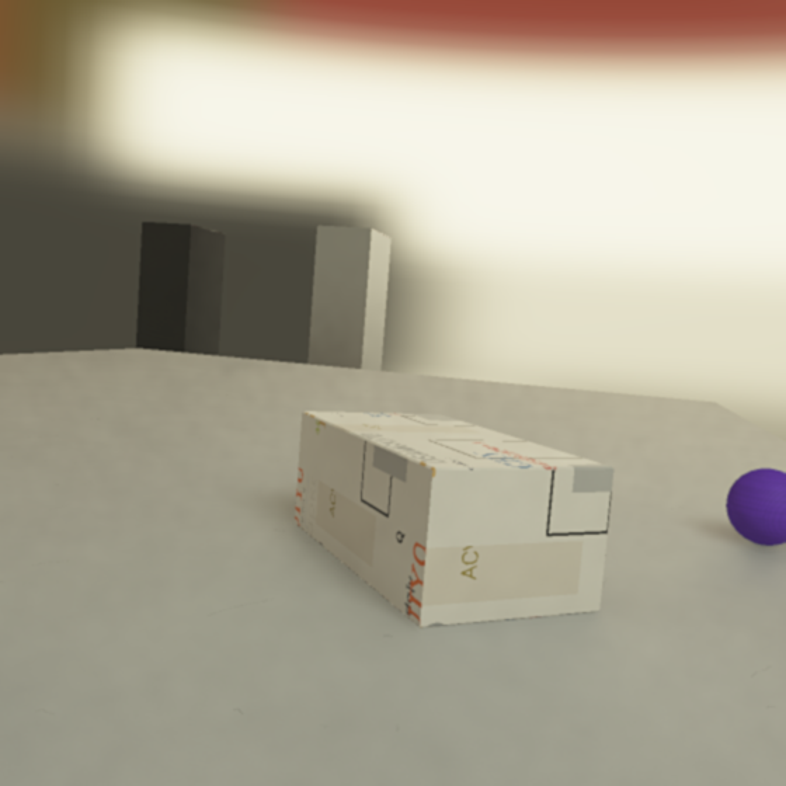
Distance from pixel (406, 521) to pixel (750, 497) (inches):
9.3 in
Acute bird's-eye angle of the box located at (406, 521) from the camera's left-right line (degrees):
66 deg
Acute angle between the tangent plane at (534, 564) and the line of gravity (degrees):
0 deg
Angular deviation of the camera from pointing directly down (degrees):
85 deg
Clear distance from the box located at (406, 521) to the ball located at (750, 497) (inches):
5.8 in
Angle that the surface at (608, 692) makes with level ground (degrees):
0 deg
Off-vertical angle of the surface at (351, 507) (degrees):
0 deg
